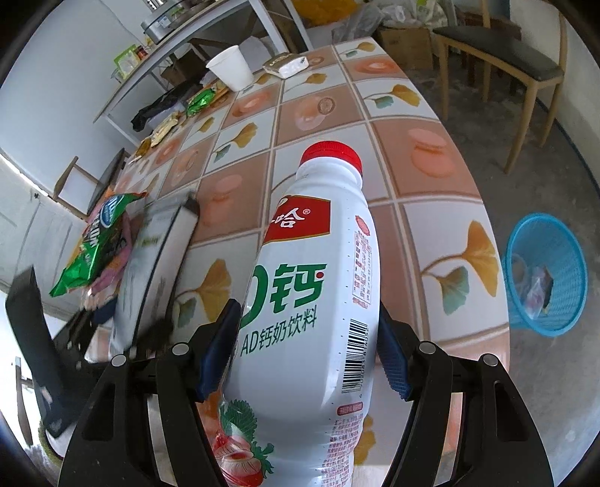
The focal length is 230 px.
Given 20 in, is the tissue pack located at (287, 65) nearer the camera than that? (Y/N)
Y

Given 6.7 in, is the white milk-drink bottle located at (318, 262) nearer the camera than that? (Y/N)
Y

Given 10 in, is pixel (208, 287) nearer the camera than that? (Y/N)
Y

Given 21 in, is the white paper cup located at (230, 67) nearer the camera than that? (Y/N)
Y

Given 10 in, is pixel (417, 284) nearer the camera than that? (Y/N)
Y

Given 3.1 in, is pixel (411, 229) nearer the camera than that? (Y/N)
N

